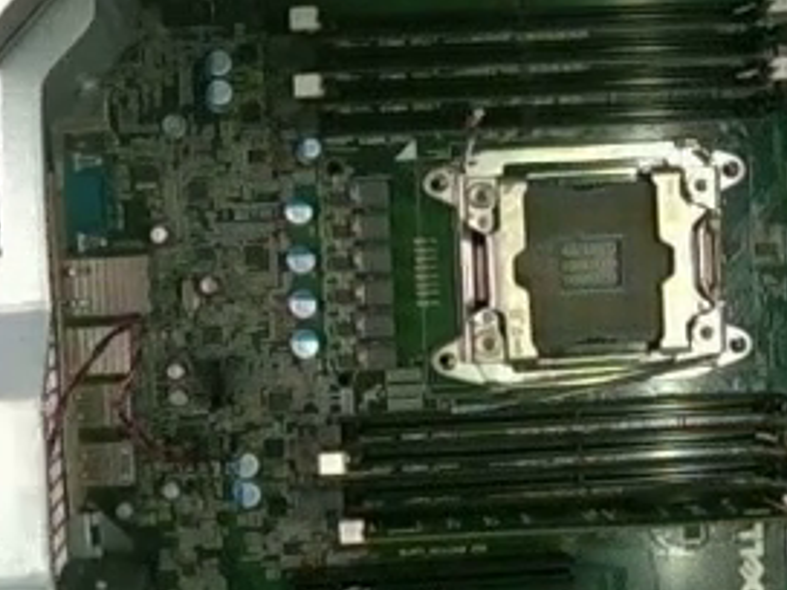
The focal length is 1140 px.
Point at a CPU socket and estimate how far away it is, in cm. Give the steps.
Position in the image: (585, 244)
Edges: (459, 270), (719, 257)
Apparent span = sqrt((719 - 459)^2 + (270 - 257)^2) = 260 px
True span ≈ 8.3 cm
Depth = focal length * true span / apparent span = 1140 * 8.3 / 260 = 36.4 cm
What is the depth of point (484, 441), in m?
0.361
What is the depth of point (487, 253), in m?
0.357
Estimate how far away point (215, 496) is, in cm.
36.2
